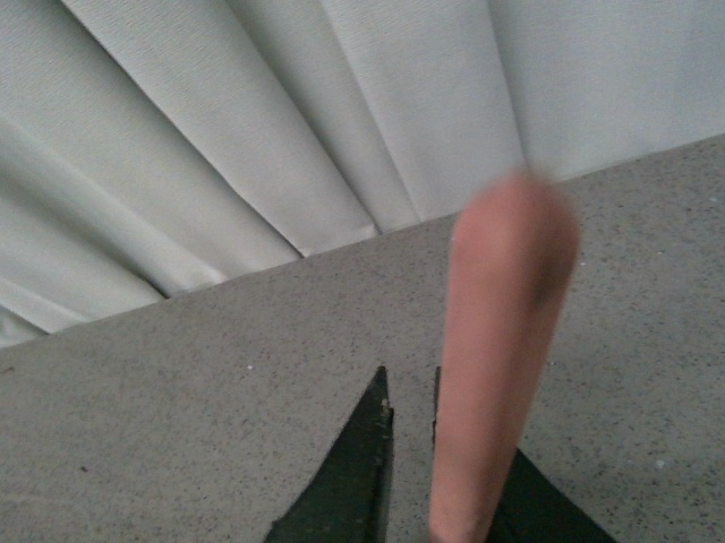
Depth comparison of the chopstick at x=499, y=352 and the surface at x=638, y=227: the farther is the surface at x=638, y=227.
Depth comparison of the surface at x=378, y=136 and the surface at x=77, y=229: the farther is the surface at x=77, y=229.
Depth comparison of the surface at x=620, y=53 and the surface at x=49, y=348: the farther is the surface at x=49, y=348.
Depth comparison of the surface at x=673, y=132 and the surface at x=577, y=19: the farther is the surface at x=673, y=132.
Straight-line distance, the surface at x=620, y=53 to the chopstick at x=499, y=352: 13.0 in.
